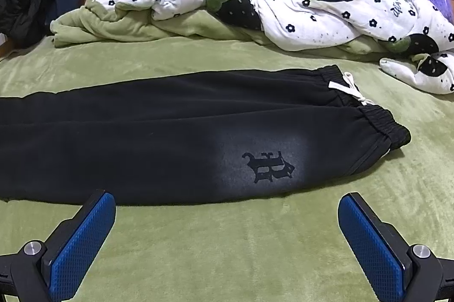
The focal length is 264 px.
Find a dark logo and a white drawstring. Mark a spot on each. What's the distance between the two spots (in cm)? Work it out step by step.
Dark logo: at (267, 166), depth ≈ 36.7 cm
White drawstring: at (347, 89), depth ≈ 49.4 cm
Offset in the image plane ≈ 22.5 cm
Depth offset = 49.4 − 36.7 = 12.7 cm
Distance = √(offset in the image plane² + depth offset²) = √(22.5² + 12.7²) = 25.8 cm
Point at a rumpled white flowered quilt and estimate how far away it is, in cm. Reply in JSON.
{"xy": [308, 16], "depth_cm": 70.8}
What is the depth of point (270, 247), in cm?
28.2
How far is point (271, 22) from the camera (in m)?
0.714
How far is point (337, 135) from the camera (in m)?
0.408
